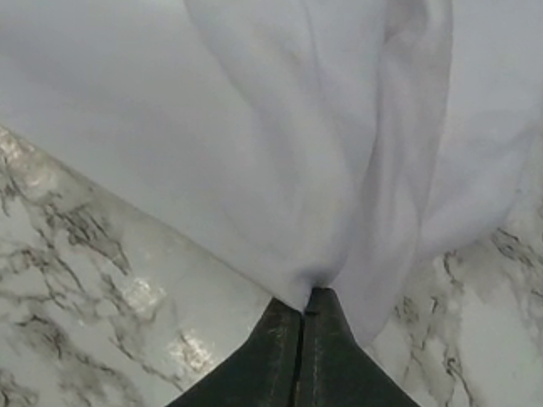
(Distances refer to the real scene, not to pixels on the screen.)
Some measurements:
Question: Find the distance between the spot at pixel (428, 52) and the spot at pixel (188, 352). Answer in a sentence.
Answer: The distance of the spot at pixel (428, 52) from the spot at pixel (188, 352) is about 7.2 in.

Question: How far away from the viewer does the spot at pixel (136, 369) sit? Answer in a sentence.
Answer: From the look of it, the spot at pixel (136, 369) is 13.1 in from the camera.

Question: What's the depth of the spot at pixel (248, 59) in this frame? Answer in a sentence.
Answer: The distance from the camera to the spot at pixel (248, 59) is 9.7 in.

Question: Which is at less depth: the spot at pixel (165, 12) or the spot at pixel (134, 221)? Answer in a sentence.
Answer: Between the spot at pixel (165, 12) and the spot at pixel (134, 221), the one closer to the camera is the spot at pixel (165, 12).

